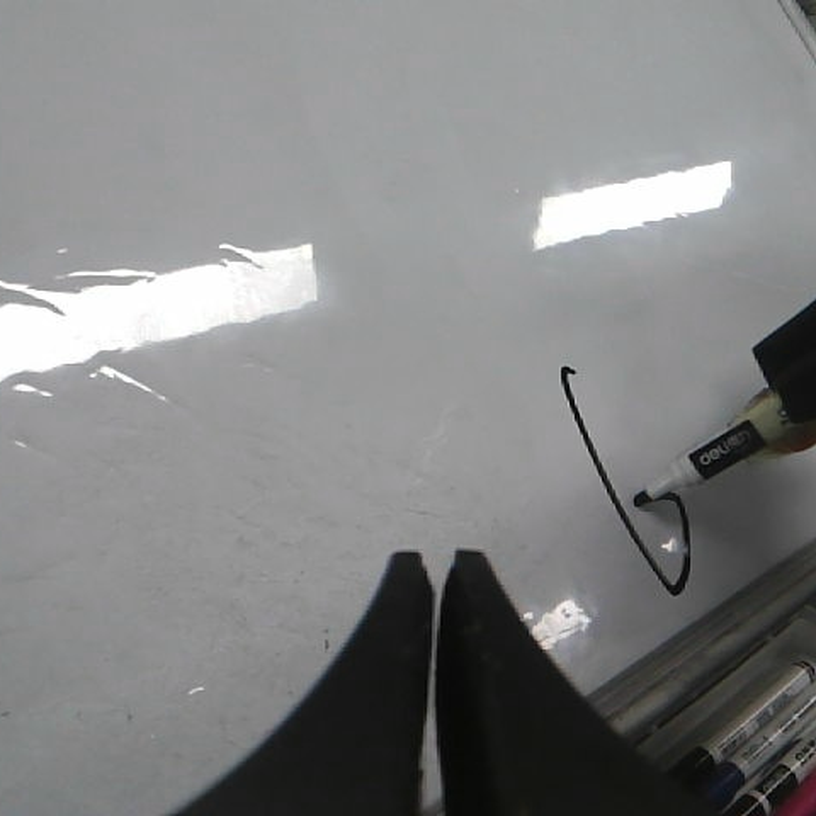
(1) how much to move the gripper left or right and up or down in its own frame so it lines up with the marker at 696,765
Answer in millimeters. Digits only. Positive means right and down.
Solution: [146, 293]
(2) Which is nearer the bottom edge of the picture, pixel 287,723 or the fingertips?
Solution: pixel 287,723
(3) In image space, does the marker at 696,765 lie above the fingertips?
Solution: no
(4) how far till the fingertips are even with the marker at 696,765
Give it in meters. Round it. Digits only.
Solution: 0.26
